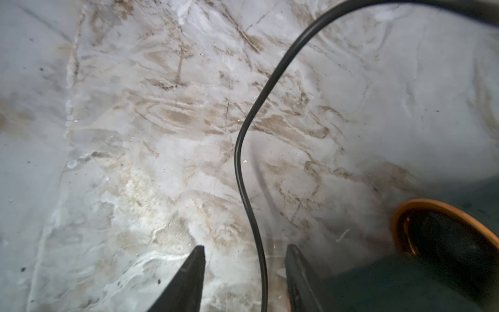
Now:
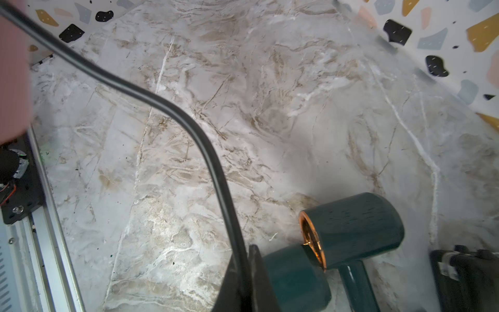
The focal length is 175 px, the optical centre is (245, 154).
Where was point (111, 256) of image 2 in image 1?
[22, 270]
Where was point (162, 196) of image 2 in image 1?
[128, 155]
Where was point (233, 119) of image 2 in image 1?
[274, 13]
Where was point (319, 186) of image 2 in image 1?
[421, 153]
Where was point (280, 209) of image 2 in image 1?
[356, 189]
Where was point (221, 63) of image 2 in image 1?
out of view
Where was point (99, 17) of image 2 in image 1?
out of view
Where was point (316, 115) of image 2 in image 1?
[425, 25]
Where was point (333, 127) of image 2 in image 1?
[451, 50]
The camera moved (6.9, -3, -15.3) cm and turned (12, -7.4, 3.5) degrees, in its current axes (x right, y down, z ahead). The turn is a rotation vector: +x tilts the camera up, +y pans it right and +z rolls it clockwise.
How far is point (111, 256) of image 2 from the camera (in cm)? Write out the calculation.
In image 1: (22, 270)
Lens distortion: small, but non-square pixels can throw off triangulation
Depth ≈ 29.7 cm
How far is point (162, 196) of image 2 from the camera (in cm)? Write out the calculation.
In image 1: (128, 155)
Lens distortion: small
Corrected for the turn = (128, 155) rotated by (-12, 7.4, -3.5) degrees = (157, 197)
Shift in x = 157 − 162 = -5 px, too small to triangulate
Depth ≈ 31.6 cm
